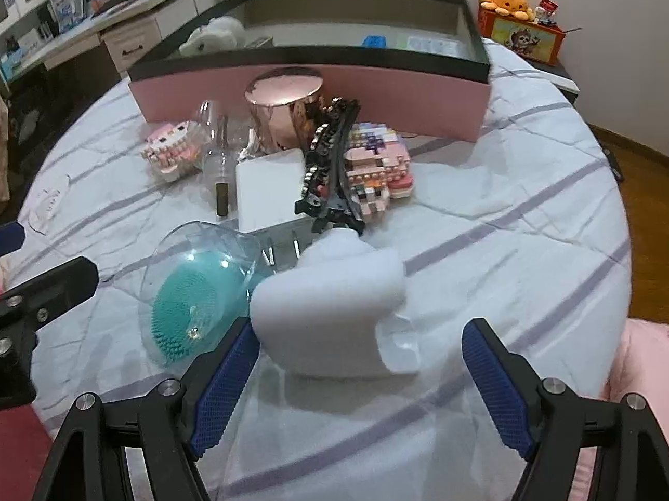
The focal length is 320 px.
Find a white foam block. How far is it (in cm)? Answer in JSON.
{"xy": [331, 305], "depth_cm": 8.7}
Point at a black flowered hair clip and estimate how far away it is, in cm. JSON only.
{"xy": [326, 160], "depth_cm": 15.0}
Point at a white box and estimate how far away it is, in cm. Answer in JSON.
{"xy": [269, 186], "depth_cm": 15.7}
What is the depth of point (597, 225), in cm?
16.2
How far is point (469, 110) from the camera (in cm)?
18.2
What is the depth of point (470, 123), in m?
0.190
